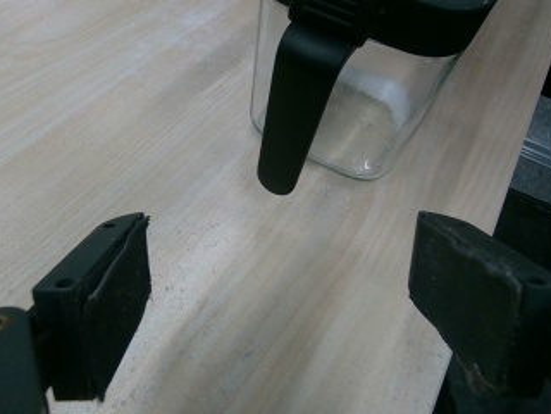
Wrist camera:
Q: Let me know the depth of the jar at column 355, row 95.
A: 0.140 m.
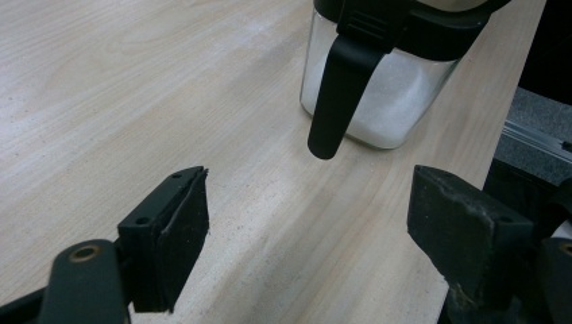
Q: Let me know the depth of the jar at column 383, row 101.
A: 0.152 m.
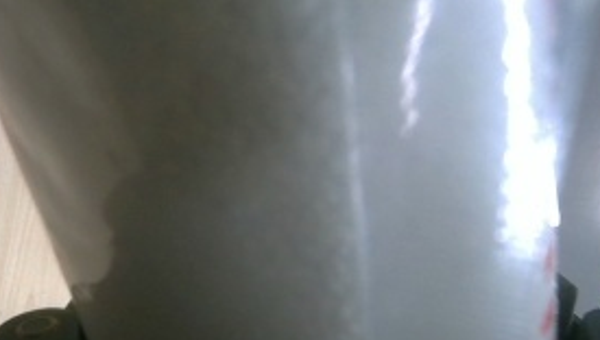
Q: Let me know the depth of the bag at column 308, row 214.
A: 0.053 m.
